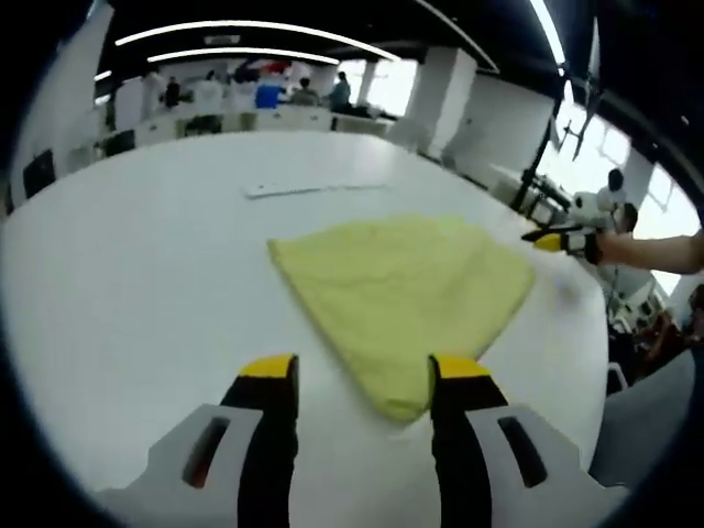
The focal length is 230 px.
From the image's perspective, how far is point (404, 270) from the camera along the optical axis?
250 mm

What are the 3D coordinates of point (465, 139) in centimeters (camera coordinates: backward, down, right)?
(-387.6, -235.4, 206.6)

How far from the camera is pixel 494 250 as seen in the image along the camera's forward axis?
0.35 m

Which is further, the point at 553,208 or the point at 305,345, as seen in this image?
the point at 553,208

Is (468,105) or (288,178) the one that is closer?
(288,178)

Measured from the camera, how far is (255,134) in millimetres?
677

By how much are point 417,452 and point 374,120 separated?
277.6 centimetres

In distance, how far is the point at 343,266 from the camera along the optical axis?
229mm

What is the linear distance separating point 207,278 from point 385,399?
18.2cm

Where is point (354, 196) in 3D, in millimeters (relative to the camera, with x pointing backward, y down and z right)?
(-393, -106, -12)

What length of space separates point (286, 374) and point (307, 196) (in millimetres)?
312

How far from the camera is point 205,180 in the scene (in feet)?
1.09

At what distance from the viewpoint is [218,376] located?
4.77 inches

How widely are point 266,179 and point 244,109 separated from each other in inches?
76.53

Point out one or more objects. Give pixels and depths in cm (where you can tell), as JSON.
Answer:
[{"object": "yellow garment", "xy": [402, 290], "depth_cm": 22.3}, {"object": "white table", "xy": [143, 276]}]

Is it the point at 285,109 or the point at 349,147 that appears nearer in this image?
the point at 349,147

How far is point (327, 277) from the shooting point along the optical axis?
213 mm

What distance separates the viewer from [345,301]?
19.4 centimetres
